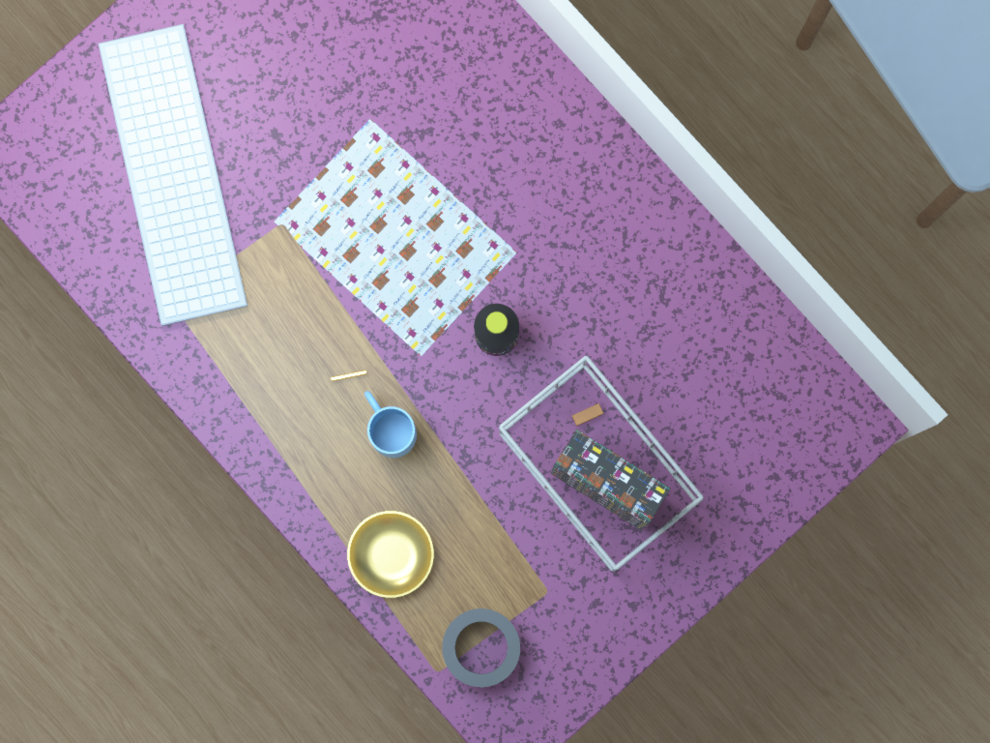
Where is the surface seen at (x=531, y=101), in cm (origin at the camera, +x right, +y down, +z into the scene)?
(5.4, -40.3, 407.0)

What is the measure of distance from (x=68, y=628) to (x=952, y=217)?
170.6 cm

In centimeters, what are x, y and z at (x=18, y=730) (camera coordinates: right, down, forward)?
(-82.4, 62.1, 472.0)

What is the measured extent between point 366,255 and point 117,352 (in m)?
0.88

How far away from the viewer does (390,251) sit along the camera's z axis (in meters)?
4.05

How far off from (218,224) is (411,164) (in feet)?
0.98

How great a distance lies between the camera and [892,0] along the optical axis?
436.9cm

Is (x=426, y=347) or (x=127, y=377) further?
(x=127, y=377)

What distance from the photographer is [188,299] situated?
13.214 feet

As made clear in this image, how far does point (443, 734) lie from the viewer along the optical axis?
4.72m

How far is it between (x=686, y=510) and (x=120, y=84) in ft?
3.45

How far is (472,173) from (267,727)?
118.0cm

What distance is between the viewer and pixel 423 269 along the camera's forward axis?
13.275ft

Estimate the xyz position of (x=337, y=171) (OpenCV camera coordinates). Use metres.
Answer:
(-0.234, -0.297, 4.060)

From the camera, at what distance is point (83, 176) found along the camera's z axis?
13.321ft

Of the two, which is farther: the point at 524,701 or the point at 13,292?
the point at 13,292

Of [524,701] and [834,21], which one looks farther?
[834,21]

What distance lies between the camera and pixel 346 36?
160.60 inches

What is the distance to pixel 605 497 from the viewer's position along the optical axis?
3808 mm

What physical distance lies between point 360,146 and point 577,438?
1.929ft

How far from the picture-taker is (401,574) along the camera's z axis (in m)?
4.00
